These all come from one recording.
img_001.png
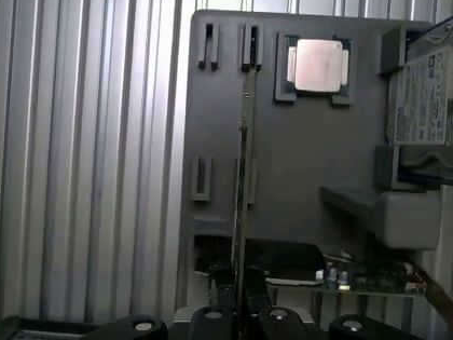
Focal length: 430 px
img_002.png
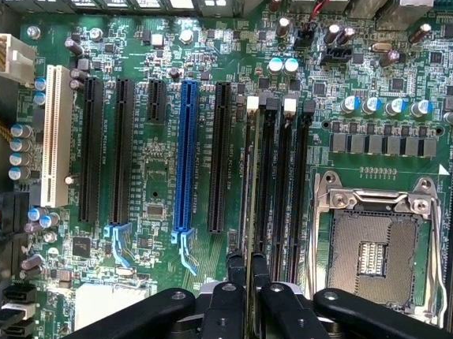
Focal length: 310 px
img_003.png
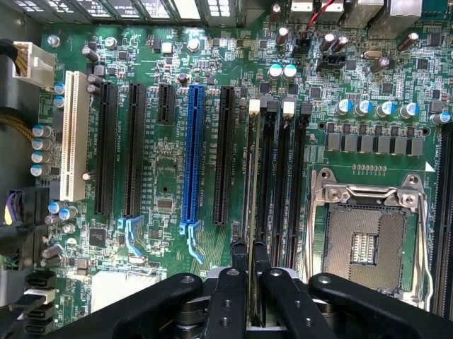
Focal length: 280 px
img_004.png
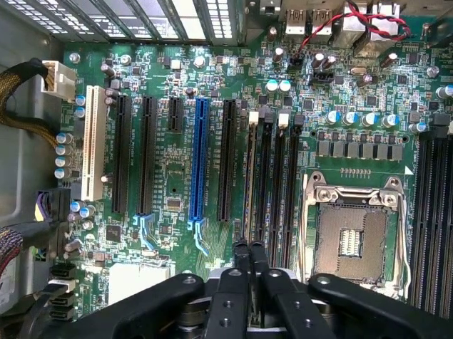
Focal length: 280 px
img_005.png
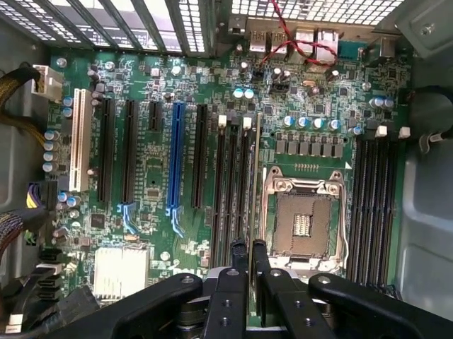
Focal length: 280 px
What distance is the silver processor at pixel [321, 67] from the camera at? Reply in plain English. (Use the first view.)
Looks like 344 mm.

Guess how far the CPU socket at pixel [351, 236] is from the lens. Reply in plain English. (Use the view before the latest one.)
About 207 mm.

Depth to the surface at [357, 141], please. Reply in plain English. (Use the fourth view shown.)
It's about 206 mm away.

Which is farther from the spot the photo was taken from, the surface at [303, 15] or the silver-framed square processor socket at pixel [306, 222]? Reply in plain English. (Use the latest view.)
The silver-framed square processor socket at pixel [306, 222], it's more distant.

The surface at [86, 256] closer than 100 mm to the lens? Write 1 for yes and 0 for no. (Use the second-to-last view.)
0

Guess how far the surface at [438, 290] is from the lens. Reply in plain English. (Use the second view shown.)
Close to 184 mm.

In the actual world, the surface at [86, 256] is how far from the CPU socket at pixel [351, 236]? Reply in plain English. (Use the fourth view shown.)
Around 207 mm, point to point.

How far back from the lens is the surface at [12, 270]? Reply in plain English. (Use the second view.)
It's about 188 mm away.

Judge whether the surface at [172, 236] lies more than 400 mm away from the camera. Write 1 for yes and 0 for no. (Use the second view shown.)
0

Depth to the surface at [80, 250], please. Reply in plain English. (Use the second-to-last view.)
It's roughly 224 mm from the lens.

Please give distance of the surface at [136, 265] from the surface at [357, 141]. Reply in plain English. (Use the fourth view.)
Around 193 mm.

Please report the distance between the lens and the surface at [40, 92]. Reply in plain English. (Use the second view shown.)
It's roughly 191 mm from the lens.

